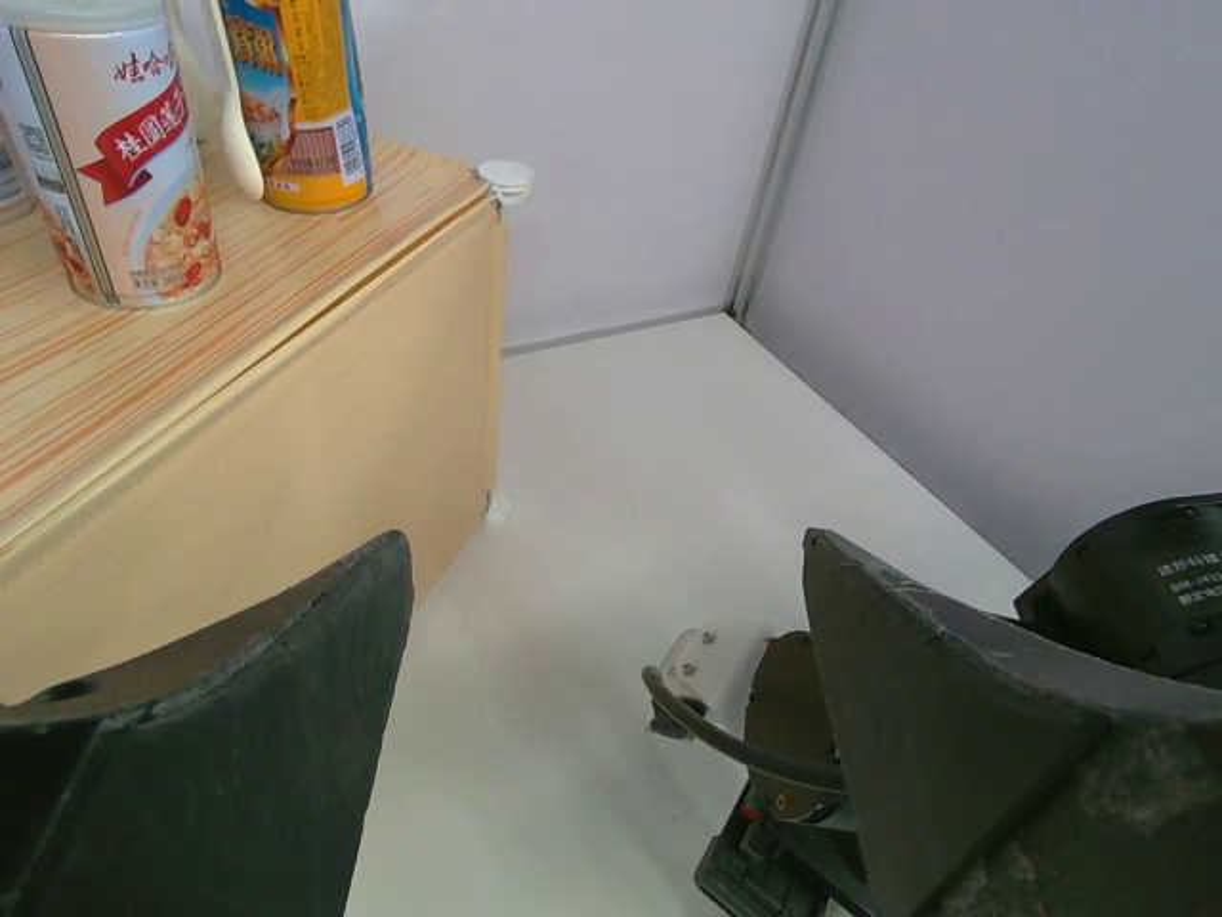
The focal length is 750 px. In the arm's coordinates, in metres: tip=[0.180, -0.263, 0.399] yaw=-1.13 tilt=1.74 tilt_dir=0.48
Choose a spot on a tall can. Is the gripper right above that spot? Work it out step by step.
Tall can: pixel (291, 46)
Spot straight below the gripper: below the image
Offset right in the image ≈ -0.160 m
Offset up in the image ≈ 0.303 m
Image right, in the arm's axes = (cos(yaw), sin(yaw)) = (cos(-1.13), sin(-1.13)) = (0.427, -0.904)
Image up, in the arm's axes = (-sin(yaw), cos(yaw)) = (0.904, 0.427)
Move = offset right × image right + offset up × image up = -0.160 × (0.427, -0.904) + 0.303 × (0.904, 0.427) = (0.206, 0.274) m
New position = tip + move = (0.180, -0.263) + (0.206, 0.274) = (0.386, 0.011) m
Length of the move = √(0.206² + 0.274²) = 0.343 m
Lined up (within 0.02 m)? 0.343 ≥ 0.02, so no
